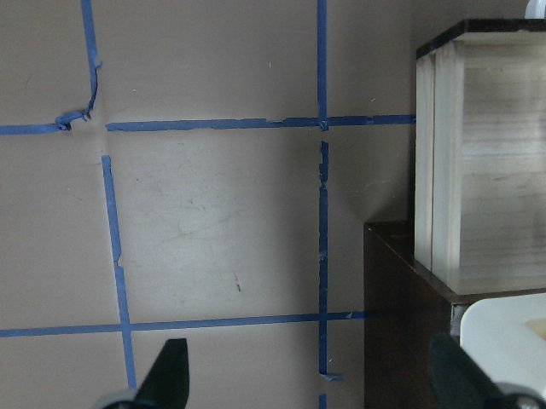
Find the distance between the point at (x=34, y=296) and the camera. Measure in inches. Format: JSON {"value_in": 18.0}
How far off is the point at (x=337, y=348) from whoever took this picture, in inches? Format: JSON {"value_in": 19.5}
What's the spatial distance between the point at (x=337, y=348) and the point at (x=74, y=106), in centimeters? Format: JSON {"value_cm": 41.4}
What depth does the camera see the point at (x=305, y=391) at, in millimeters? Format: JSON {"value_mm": 506}
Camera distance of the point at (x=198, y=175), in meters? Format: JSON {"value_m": 0.438}
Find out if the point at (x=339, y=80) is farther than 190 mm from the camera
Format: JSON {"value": true}
